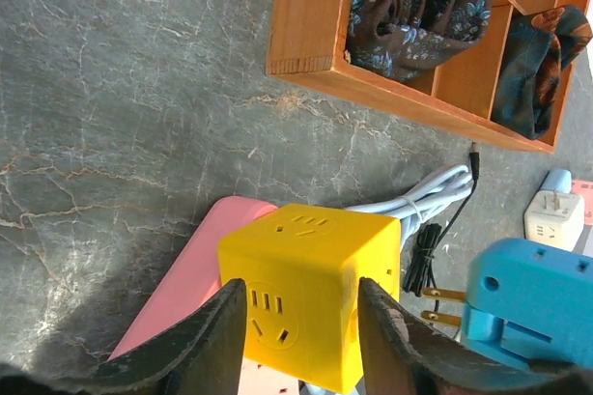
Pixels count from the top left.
- If the arm must grab whichever item is horizontally nearer the left edge of the image, which does it take, the blue adapter block at pixel (x=559, y=306) or the yellow cube at pixel (x=300, y=255)?
- The yellow cube.
- Would tapping the blue adapter block at pixel (x=559, y=306) from the left move it closer to the middle of the image?
- No.
